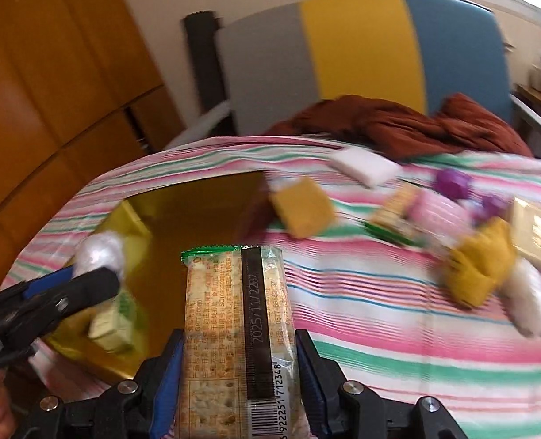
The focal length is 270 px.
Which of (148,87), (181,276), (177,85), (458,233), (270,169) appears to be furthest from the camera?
(177,85)

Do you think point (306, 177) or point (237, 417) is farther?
point (306, 177)

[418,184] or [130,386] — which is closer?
[130,386]

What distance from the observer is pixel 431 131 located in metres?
0.38

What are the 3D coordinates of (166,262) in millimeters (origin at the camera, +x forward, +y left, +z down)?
(332, 135, 54)

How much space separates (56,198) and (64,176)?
0.10 m

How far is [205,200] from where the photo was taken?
384 millimetres

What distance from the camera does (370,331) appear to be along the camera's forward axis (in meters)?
0.19

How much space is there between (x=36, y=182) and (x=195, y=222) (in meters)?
0.82

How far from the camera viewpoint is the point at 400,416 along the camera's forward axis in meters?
0.06

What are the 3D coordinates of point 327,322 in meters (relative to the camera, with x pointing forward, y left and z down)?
(0.209, -0.049, 0.083)

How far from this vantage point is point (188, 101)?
1433 mm

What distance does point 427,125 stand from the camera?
38.2cm

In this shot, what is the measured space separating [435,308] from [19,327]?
275mm

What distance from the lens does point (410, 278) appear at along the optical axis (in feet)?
0.73

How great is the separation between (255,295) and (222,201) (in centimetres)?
27.5

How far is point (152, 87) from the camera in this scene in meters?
1.27

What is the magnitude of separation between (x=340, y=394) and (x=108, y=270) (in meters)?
0.13

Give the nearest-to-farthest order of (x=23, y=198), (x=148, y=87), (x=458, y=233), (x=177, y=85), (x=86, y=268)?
(x=86, y=268), (x=458, y=233), (x=23, y=198), (x=148, y=87), (x=177, y=85)

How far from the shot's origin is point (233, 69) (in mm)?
995

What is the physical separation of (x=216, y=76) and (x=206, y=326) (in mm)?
1234

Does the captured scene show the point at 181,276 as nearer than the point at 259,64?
Yes

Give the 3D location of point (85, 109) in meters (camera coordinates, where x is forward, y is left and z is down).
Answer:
(0.905, 0.766, -0.518)
